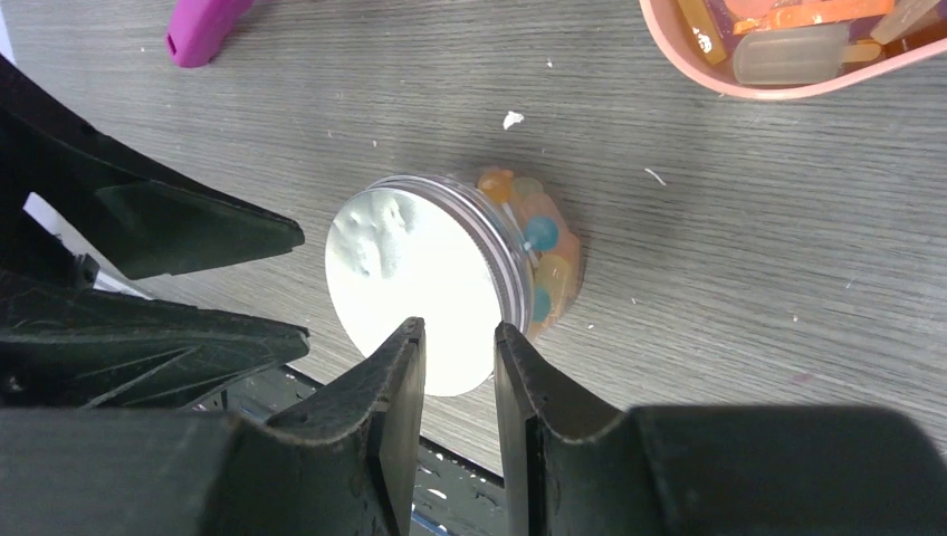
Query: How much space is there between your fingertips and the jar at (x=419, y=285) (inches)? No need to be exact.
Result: 1 inch
